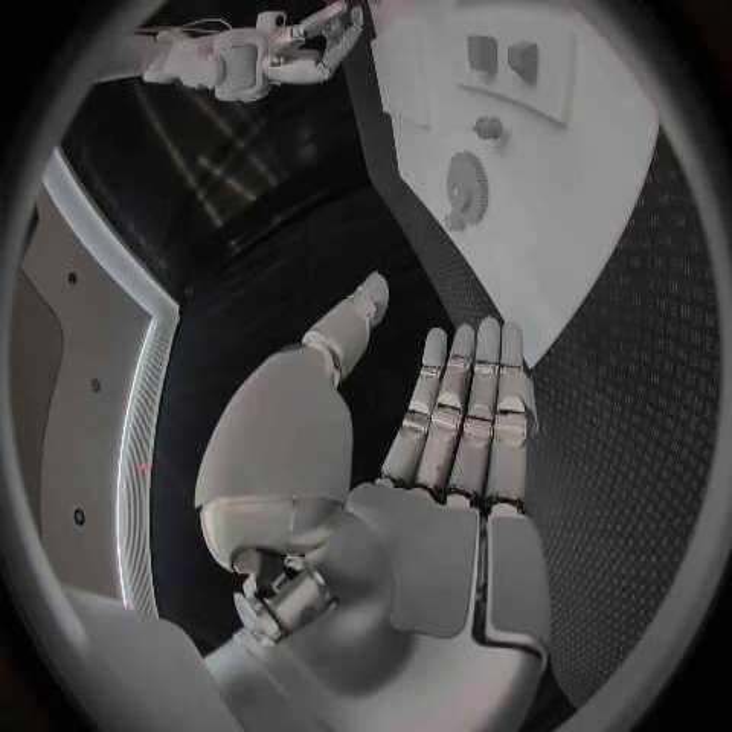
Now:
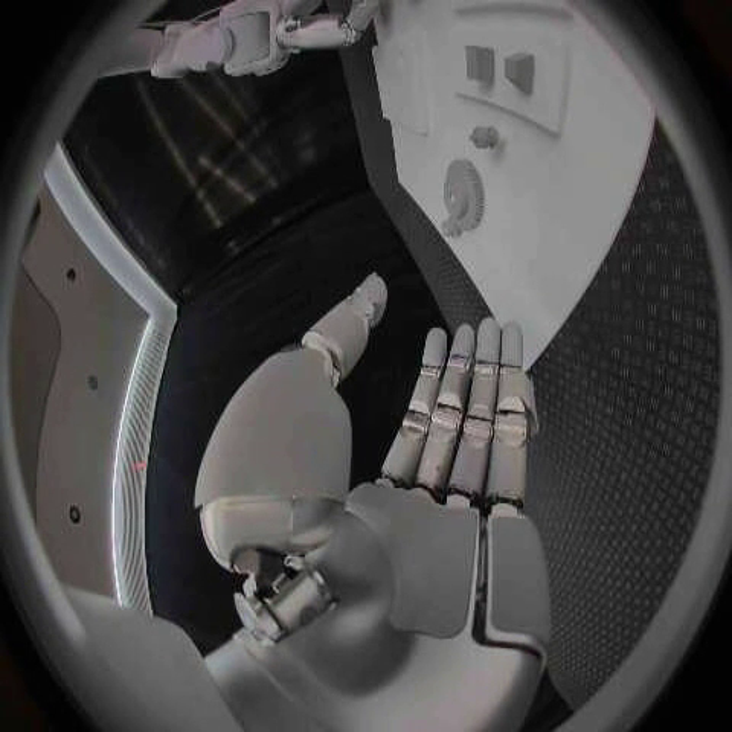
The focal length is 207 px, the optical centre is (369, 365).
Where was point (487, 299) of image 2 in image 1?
[492, 296]
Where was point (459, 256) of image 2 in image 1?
[463, 251]
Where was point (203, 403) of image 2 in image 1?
[206, 403]
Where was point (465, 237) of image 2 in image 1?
[469, 231]
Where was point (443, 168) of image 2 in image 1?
[445, 161]
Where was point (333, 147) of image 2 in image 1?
[333, 143]
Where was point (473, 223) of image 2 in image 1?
[477, 217]
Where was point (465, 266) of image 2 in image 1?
[469, 260]
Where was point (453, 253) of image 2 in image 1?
[457, 248]
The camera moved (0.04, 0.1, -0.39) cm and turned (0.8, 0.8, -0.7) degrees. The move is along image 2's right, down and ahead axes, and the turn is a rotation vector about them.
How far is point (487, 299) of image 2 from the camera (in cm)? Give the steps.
Match in image 1: (492, 296)
Lens distortion: too large to triangulate
Depth ≈ 22.0 cm
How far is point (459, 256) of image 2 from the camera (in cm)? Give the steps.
Match in image 1: (463, 251)
Lens distortion: too large to triangulate
Depth ≈ 25.1 cm
